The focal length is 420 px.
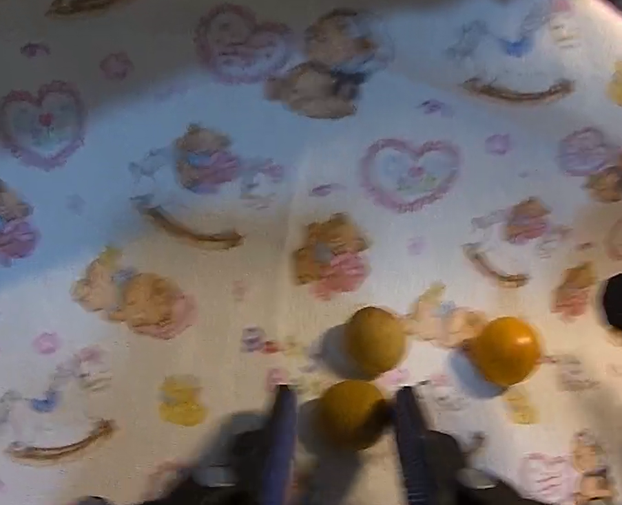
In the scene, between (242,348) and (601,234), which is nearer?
(242,348)

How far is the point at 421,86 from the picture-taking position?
4.79 inches

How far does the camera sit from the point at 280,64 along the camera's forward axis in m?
0.12

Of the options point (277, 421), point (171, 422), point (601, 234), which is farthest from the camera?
point (601, 234)

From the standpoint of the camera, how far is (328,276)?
0.537ft

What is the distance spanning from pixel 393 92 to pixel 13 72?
124 mm

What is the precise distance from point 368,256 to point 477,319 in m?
0.06

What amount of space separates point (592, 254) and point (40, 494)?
249 mm

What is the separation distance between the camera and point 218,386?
13.5cm

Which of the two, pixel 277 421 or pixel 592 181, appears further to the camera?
pixel 592 181

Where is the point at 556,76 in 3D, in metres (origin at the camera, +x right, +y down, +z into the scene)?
(0.079, -0.061, 0.114)

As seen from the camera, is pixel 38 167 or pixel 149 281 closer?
pixel 38 167

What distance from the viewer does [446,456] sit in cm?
8.1

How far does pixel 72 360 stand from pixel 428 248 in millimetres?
142

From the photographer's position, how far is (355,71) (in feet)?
0.39

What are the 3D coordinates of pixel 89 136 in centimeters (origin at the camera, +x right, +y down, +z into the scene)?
(-7.4, -4.0, 12.4)

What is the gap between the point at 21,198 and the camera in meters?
0.13

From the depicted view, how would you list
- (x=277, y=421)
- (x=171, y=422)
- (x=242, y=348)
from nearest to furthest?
1. (x=277, y=421)
2. (x=171, y=422)
3. (x=242, y=348)

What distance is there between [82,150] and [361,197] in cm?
10.0

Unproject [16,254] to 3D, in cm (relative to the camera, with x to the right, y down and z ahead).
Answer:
(-11.6, -0.2, 13.7)

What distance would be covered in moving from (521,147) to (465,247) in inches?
1.95

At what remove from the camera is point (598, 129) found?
0.13 metres

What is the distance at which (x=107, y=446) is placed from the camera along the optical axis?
11.1 cm
